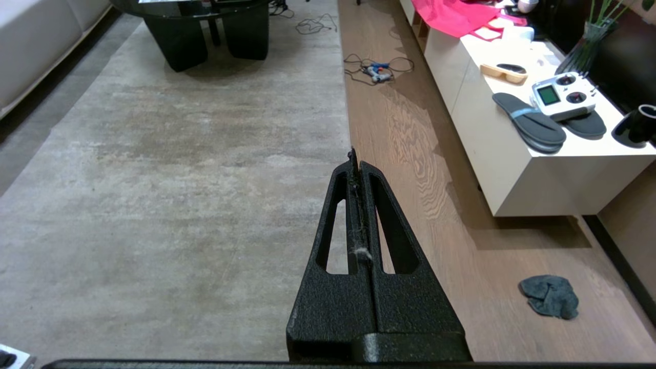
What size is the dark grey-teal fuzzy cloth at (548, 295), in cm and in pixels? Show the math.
True size ≈ 12.4 cm
Endpoints: (545, 314), (553, 276)
Size in the image = √((553 − 545)² + (314 − 276)²) = 39 px
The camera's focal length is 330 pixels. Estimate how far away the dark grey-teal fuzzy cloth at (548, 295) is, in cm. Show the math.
Distance = focal length × true size / size in the image = 330 × 12.4 / 39 = 104.9 cm
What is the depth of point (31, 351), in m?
0.958
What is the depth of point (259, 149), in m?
1.496
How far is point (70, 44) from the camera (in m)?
1.830
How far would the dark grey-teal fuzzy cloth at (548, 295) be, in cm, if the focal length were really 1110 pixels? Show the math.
Distance = focal length × true size / size in the image = 1110 × 12.4 / 39 = 352.9 cm
